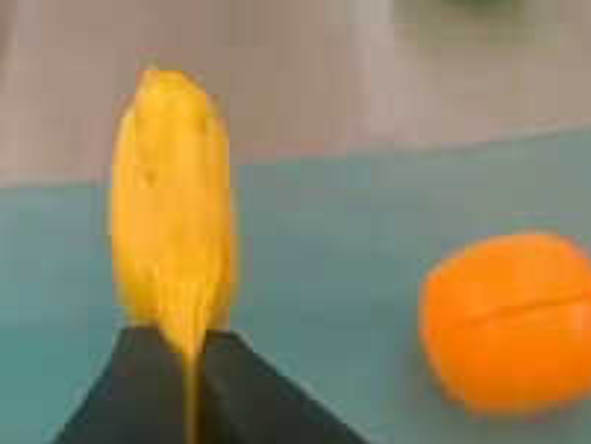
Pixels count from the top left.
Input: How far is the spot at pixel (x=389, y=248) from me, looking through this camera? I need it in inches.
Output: 13.4 in.
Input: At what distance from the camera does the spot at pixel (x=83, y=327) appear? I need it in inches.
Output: 12.6 in.
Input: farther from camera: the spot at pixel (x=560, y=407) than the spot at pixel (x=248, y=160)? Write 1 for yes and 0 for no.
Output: 0
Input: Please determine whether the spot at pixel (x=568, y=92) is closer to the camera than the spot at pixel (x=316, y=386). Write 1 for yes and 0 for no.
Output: 0
